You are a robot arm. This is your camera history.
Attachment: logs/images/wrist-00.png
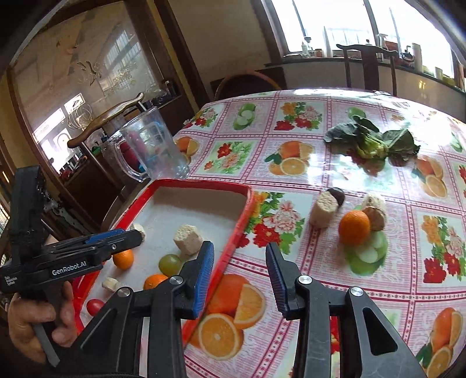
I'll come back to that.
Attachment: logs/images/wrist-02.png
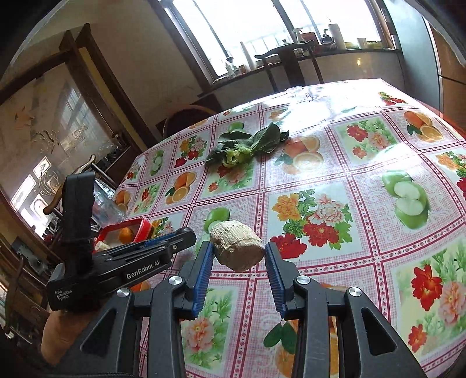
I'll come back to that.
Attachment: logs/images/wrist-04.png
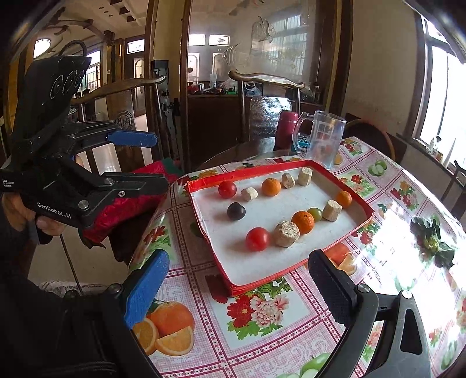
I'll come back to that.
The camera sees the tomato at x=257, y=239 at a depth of 22.0 centimetres.
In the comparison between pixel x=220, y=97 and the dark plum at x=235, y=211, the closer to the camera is the dark plum at x=235, y=211.
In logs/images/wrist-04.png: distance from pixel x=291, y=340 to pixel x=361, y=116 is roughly 199.2 centimetres
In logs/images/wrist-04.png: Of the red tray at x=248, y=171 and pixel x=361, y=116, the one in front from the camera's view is the red tray at x=248, y=171.
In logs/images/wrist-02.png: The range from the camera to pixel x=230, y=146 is 33.8 centimetres.
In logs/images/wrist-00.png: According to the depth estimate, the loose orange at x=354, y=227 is 13.9 centimetres from the camera.
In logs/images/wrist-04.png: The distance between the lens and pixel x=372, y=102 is 118.0 centimetres.
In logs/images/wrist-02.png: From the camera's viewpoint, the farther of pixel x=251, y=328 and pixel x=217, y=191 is pixel x=217, y=191.
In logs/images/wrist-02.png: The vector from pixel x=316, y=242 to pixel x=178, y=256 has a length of 18.0 centimetres.
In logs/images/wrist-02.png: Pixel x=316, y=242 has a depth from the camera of 16.4 centimetres.
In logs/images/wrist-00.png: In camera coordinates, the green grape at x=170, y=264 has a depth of 18.1 centimetres.
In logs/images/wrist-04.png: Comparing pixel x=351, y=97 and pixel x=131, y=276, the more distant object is pixel x=351, y=97.
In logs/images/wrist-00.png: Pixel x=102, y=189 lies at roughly 95.9 centimetres from the camera.
